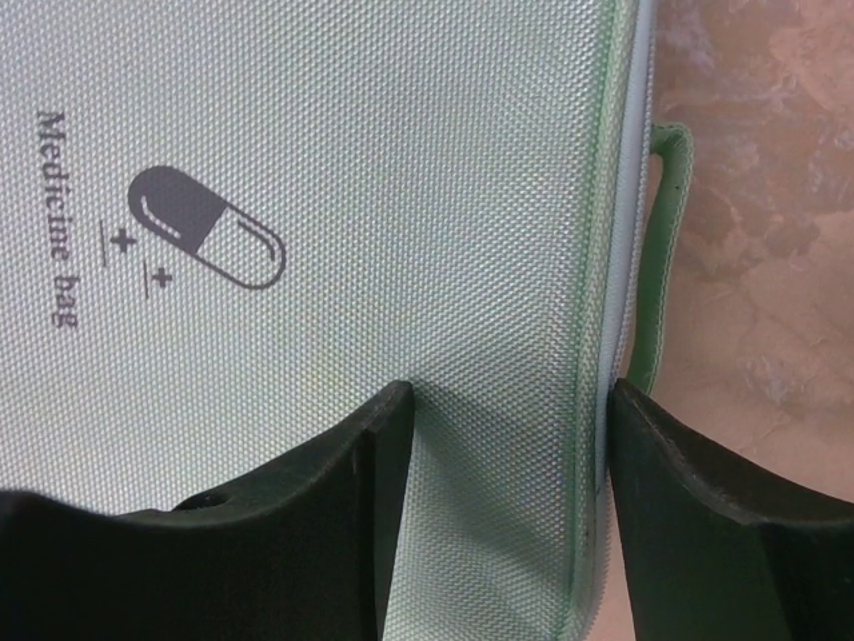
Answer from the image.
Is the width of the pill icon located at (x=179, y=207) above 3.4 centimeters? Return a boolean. False
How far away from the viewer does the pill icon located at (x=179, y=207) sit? Approx. 13.9 centimeters
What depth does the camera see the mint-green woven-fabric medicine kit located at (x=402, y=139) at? Approx. 13.0 centimeters
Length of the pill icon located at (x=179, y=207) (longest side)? Approx. 4.1 centimeters
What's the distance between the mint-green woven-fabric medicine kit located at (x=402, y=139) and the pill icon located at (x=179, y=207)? Approx. 5.8 centimeters
